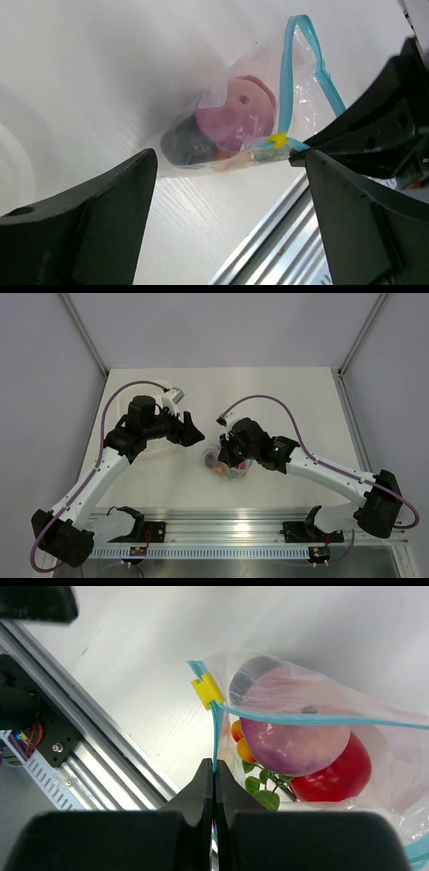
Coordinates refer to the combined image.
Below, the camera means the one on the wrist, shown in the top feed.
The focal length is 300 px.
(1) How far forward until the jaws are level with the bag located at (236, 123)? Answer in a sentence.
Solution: I'd say 9.3 cm.
